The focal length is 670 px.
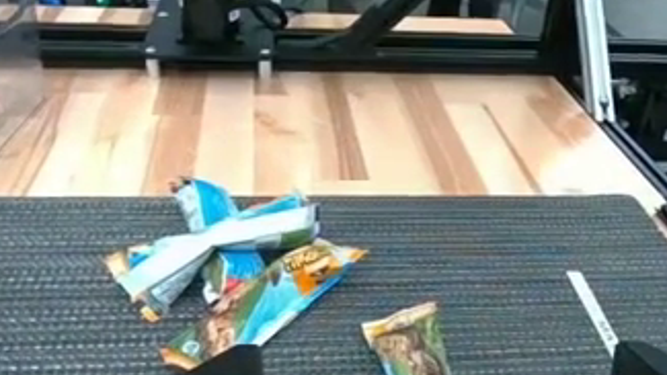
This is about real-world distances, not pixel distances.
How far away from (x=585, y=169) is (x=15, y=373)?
0.44 meters

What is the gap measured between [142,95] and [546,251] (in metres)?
0.38

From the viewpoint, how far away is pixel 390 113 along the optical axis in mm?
615

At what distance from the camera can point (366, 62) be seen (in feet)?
2.25

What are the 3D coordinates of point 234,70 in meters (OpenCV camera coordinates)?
(-0.093, -0.111, 0.666)

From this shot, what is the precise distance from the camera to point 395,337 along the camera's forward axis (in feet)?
1.11

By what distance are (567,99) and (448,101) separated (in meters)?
0.13

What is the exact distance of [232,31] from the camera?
0.68 metres

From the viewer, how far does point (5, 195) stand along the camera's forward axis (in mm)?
467

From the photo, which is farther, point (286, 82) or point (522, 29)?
point (522, 29)

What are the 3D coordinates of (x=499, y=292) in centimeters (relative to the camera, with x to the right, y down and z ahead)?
(10.4, 6.5, 40.5)

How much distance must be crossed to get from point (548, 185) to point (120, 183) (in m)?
0.33

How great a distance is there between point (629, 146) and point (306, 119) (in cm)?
29.0

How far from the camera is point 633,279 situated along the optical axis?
16.63 inches

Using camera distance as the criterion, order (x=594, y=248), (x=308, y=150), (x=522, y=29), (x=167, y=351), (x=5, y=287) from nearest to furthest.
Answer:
(x=167, y=351), (x=5, y=287), (x=594, y=248), (x=308, y=150), (x=522, y=29)

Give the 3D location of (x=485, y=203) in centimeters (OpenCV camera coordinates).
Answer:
(11.4, 1.3, 49.1)

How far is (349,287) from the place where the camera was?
0.40m

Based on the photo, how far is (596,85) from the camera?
0.64 m

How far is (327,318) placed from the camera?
37.8cm

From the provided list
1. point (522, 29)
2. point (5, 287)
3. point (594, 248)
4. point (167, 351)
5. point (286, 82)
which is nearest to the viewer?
point (167, 351)

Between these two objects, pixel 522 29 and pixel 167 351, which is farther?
pixel 522 29

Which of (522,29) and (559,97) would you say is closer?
(559,97)

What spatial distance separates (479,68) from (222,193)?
364mm
